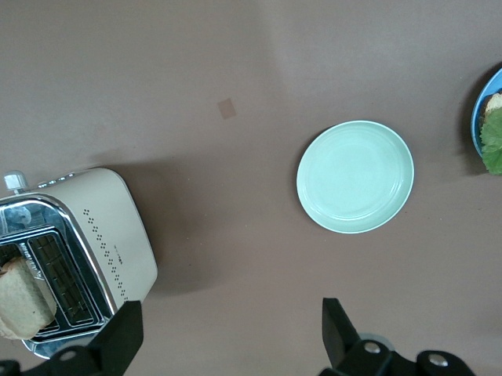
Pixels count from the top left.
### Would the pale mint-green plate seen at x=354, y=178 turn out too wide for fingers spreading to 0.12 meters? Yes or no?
yes

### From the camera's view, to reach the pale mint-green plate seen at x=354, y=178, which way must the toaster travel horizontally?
right

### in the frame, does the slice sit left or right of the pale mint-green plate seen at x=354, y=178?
left

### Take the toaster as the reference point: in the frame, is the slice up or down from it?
down

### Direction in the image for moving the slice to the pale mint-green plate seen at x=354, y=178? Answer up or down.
up

